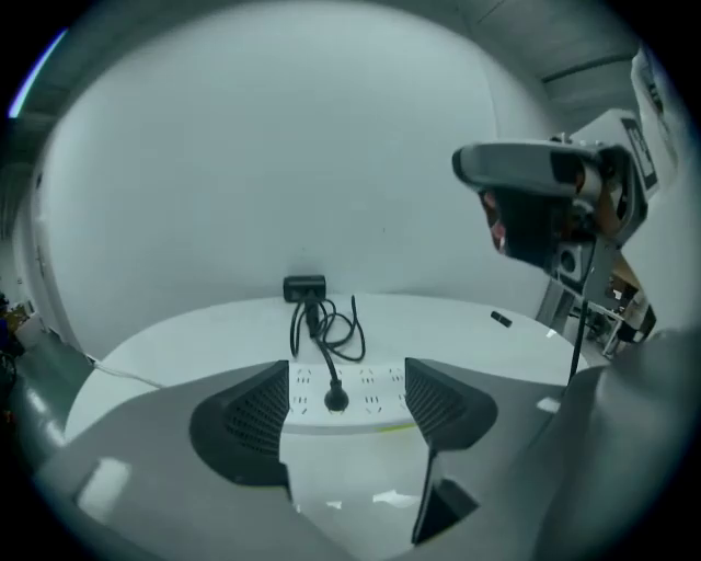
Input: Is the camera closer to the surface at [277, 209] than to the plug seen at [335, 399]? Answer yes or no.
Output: no
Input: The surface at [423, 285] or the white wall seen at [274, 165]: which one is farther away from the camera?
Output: The surface at [423, 285], it's more distant.
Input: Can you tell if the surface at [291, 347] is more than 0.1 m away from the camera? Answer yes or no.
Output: yes
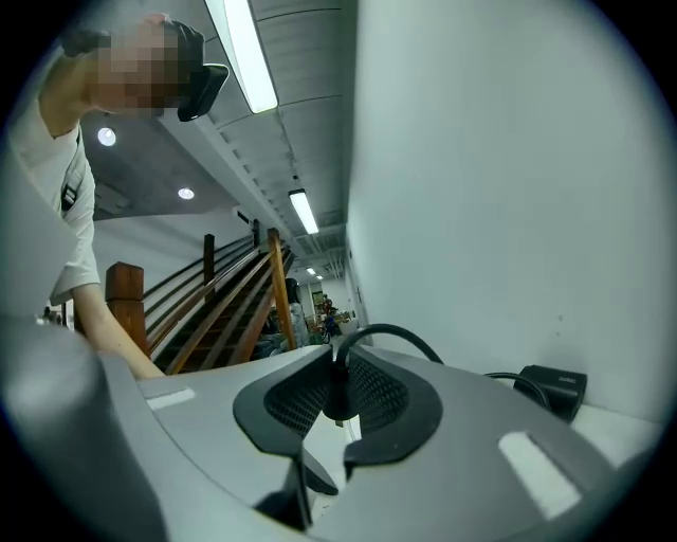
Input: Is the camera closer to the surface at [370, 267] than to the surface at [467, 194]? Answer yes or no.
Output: no
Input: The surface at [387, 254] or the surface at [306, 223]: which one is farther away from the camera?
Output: The surface at [306, 223], it's more distant.
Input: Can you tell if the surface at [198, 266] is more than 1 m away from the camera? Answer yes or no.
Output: yes
